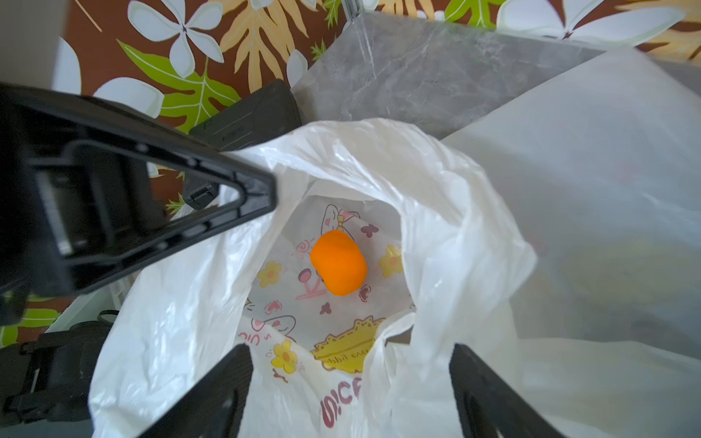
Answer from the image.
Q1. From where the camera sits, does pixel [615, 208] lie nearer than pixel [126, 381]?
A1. no

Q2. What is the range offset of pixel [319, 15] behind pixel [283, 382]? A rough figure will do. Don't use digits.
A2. thirty-nine centimetres

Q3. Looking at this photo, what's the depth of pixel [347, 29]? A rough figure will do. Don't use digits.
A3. fifty-nine centimetres

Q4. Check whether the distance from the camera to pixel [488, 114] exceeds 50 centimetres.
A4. no

